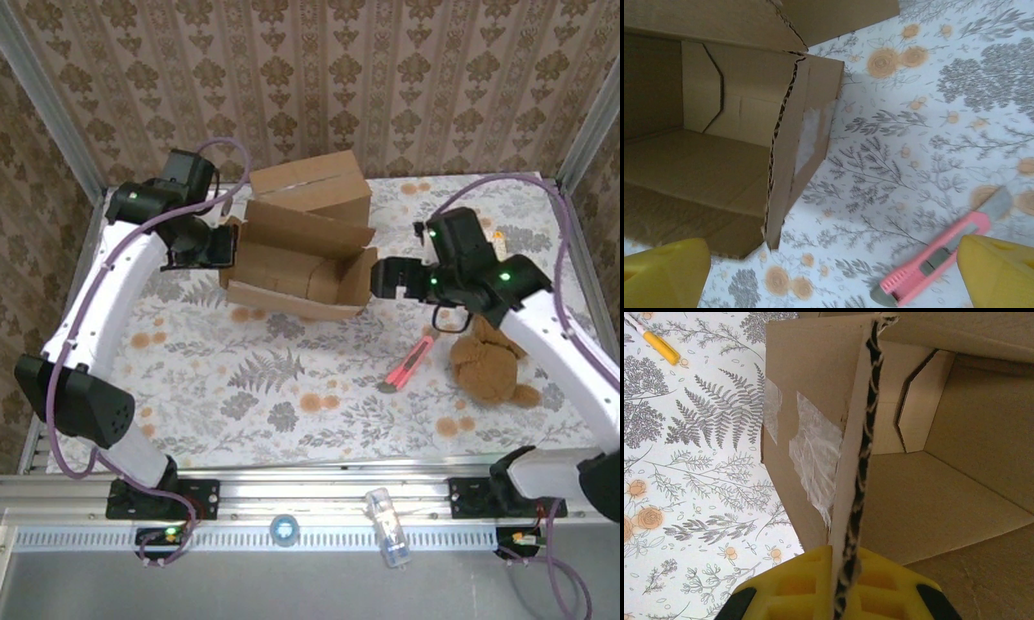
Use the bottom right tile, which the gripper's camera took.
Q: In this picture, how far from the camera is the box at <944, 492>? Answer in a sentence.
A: Measured from the camera, the box at <944, 492> is 9.8 inches away.
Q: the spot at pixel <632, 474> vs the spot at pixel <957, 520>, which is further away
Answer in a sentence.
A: Of the spot at pixel <632, 474> and the spot at pixel <957, 520>, the one with the larger depth is the spot at pixel <632, 474>.
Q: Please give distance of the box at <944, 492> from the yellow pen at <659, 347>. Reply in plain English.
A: Straight-line distance, the box at <944, 492> to the yellow pen at <659, 347>: 13.9 inches.
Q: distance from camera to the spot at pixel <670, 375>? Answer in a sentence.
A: The z-distance from the camera to the spot at pixel <670, 375> is 11.7 inches.
